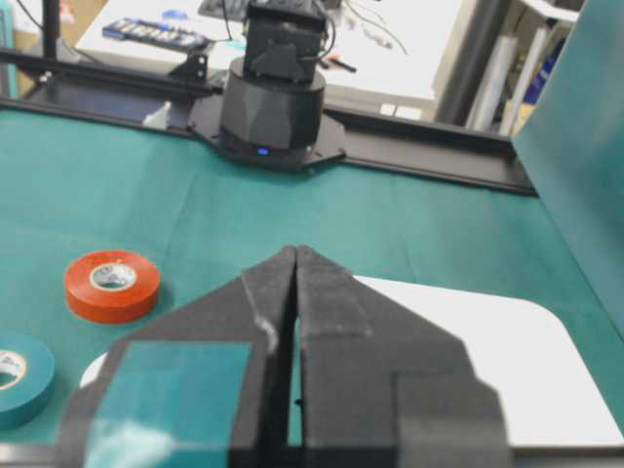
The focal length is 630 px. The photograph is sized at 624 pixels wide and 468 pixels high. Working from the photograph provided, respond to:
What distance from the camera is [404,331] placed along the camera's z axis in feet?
0.309

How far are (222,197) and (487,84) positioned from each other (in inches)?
87.41

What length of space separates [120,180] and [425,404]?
649 millimetres

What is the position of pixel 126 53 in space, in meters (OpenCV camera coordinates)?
(-0.344, -0.360, 1.197)

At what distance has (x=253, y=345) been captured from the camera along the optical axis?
0.089 metres

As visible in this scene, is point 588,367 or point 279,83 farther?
point 279,83

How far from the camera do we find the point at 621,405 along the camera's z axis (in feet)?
1.764

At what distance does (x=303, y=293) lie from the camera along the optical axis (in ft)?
0.384

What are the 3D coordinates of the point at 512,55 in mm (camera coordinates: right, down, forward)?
(835, -771, 2593)

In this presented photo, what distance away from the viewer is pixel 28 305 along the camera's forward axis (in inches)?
19.61

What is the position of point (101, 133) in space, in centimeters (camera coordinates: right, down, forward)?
(-25.1, -13.4, 76.9)

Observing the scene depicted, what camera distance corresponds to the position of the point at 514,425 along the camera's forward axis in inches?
18.50

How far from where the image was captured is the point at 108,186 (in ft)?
2.195

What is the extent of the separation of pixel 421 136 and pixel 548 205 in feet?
0.787

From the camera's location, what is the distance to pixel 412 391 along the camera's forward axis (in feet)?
0.259

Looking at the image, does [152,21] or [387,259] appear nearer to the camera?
[387,259]

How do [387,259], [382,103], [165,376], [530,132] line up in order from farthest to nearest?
1. [382,103]
2. [530,132]
3. [387,259]
4. [165,376]

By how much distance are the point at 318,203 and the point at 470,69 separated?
196.2 cm

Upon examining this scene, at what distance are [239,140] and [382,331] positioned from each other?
2.313 ft

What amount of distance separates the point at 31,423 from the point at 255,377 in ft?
1.250

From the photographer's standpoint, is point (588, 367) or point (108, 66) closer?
point (588, 367)

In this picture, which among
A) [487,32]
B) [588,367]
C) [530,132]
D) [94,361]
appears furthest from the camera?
[487,32]

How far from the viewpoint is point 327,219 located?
69.8cm
